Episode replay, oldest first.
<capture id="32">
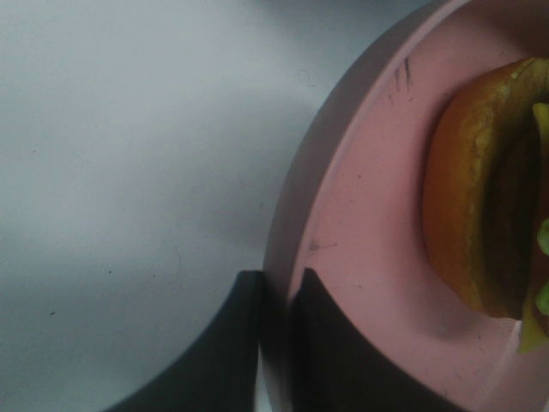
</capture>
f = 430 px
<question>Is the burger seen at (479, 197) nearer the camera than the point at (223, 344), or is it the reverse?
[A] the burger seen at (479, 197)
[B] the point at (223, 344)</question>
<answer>[B]</answer>
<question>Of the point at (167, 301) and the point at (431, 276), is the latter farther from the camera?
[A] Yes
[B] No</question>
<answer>[B]</answer>
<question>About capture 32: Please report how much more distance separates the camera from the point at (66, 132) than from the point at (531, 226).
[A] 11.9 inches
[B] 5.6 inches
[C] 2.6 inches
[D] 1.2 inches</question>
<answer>[C]</answer>
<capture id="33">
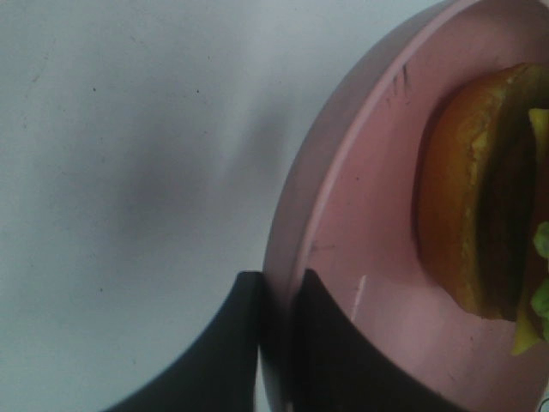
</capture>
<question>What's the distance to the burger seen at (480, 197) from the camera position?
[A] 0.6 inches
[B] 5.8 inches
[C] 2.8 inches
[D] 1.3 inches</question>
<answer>[B]</answer>
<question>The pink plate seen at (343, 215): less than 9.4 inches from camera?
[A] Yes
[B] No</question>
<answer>[A]</answer>
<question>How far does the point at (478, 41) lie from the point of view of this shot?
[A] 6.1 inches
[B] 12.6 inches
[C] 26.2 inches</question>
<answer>[A]</answer>
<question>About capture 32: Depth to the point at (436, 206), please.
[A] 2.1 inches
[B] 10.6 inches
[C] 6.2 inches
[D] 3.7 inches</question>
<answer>[C]</answer>
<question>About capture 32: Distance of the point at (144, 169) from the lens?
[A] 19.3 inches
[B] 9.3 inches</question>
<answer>[B]</answer>
